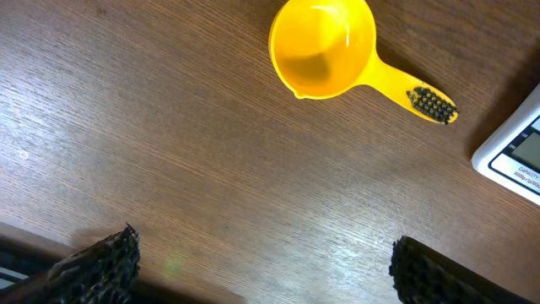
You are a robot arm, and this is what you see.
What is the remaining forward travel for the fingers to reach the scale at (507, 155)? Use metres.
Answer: 0.112 m
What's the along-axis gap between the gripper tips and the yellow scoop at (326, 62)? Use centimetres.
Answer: 12.9 cm
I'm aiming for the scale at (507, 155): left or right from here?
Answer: right
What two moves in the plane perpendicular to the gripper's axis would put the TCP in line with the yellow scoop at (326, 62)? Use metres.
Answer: right by 0.040 m, up by 0.045 m
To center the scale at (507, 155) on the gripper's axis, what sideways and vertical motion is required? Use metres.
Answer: right by 0.179 m, down by 0.020 m
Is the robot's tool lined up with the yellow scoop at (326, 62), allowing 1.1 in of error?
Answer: nope
